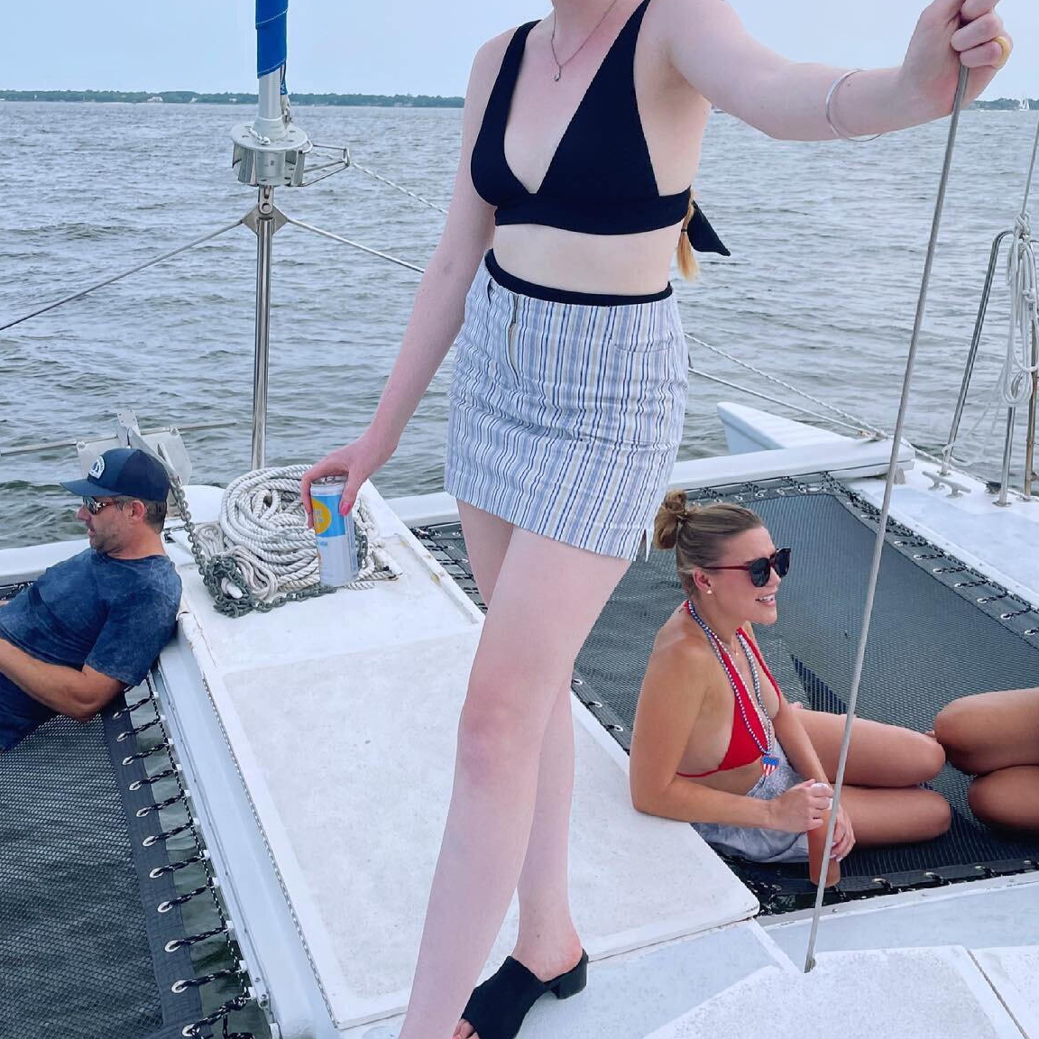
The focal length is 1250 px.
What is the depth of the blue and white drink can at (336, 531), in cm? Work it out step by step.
Edges: (325, 477), (342, 586)
True size ~ 21.9 cm
Size in the image = sqrt((342 - 325)**2 + (586 - 477)**2) = 110 px
Depth = focal length * true size / size in the image = 1250 * 21.9 / 110 = 248.9 cm
